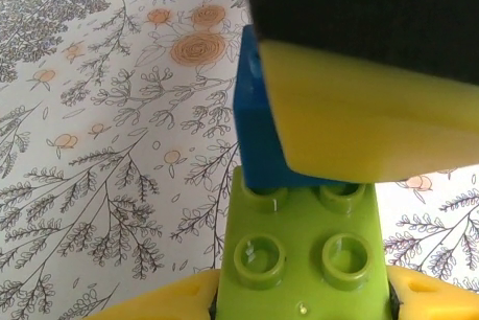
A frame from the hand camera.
- Looking at the wrist camera feed, what's the up/down separation between the lime-green brick at (302, 276) and the gripper's pointing line?
- 0.7 in up.
